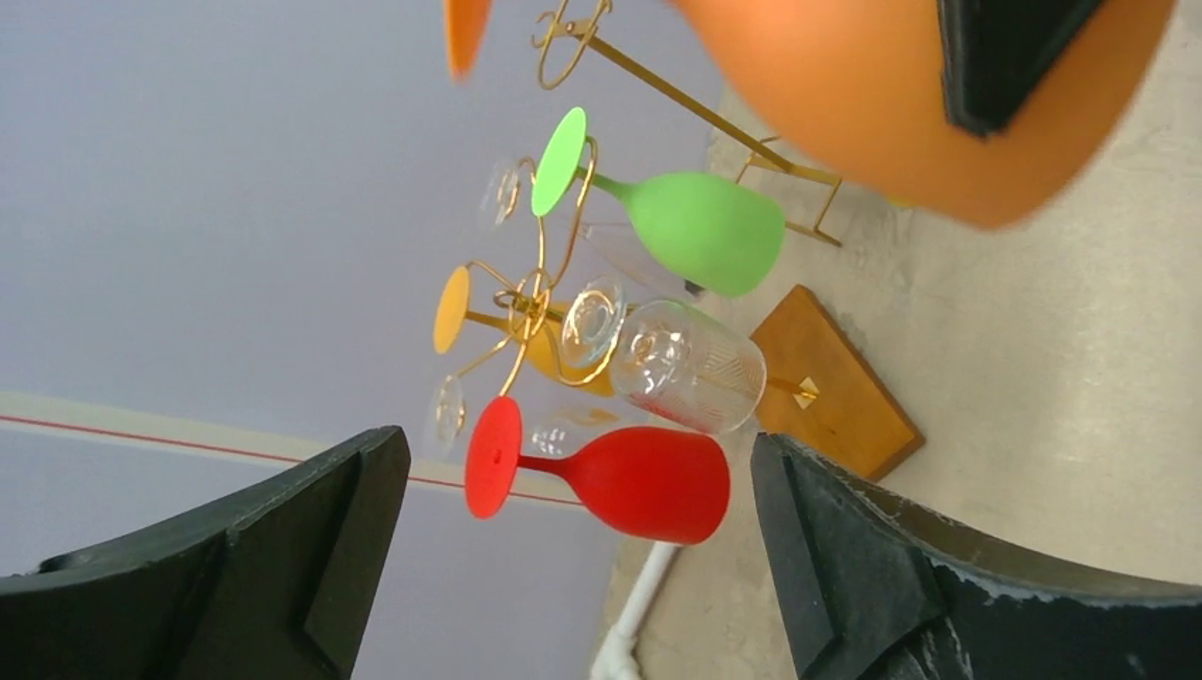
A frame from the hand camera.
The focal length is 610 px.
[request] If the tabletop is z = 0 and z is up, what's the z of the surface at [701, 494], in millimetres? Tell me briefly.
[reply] It's 195 millimetres up.
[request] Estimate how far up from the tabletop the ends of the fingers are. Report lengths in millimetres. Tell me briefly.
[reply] The tips are 409 millimetres up.
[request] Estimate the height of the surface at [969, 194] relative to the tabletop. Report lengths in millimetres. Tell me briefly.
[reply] It's 331 millimetres up.
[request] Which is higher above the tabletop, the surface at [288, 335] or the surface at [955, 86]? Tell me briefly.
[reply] It's the surface at [288, 335].
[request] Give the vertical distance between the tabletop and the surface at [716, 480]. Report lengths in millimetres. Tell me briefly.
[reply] It's 185 millimetres up.
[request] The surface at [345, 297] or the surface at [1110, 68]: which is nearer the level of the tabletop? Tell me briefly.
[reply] It's the surface at [1110, 68].
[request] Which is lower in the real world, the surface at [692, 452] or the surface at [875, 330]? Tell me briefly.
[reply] It's the surface at [875, 330].
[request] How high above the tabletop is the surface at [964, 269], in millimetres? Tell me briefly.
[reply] Its height is 0 millimetres.
